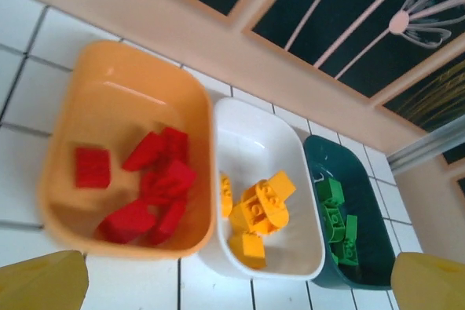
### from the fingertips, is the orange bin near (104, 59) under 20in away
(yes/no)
yes

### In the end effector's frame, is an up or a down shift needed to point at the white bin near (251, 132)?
down

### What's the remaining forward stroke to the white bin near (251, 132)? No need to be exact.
approximately 15in

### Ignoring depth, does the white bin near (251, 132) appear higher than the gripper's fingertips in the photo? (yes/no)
yes

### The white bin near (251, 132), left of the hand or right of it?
right

